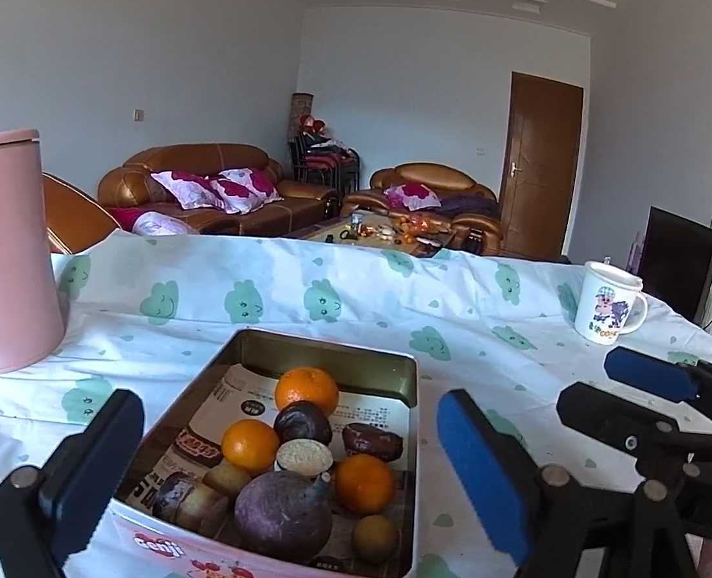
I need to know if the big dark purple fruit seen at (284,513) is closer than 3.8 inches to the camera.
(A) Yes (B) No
B
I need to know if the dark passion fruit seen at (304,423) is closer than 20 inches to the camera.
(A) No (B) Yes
B
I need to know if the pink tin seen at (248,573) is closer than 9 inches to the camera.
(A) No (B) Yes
B
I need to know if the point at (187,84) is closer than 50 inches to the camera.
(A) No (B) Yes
A
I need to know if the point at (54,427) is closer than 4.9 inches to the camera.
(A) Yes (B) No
B
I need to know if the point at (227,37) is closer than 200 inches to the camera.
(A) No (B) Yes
B
